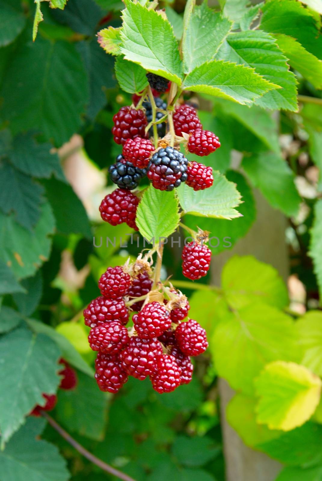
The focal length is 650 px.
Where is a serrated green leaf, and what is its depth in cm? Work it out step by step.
Location: (228, 81)
Opposite edges: (187, 76), (277, 88)
Apparent size = √((277 - 187)² + (88 - 76)²) = 91 px
Physical size ≈ 4.0 cm
Depth = focal length × physical size / apparent size = 650 × 4.0 / 91 = 28.6 cm
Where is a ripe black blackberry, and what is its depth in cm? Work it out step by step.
Location: (168, 169)
Opposite edges: (160, 189), (175, 148)
Apparent size = √((175 - 160)² + (189 - 148)²) = 44 px
Physical size ≈ 1.9 cm
Depth = focal length × physical size / apparent size = 650 × 1.9 / 44 = 28.1 cm
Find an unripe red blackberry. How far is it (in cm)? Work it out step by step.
Location: (105, 311)
Opposite edges: (84, 314), (128, 309)
Apparent size = √((128 - 84)² + (314 - 309)²) = 44 px
Physical size ≈ 2.0 cm
Depth = focal length × physical size / apparent size = 650 × 2.0 / 44 = 29.5 cm
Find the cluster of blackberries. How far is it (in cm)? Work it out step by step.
Location: (145, 337)
Opposite edges: (98, 283), (186, 383)
Apparent size = √((186 - 98)² + (383 - 283)²) = 133 px
Physical size ≈ 6.1 cm
Depth = focal length × physical size / apparent size = 650 × 6.1 / 133 = 29.8 cm
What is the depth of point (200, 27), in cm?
31.5
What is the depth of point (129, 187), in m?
0.31
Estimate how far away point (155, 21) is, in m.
0.29
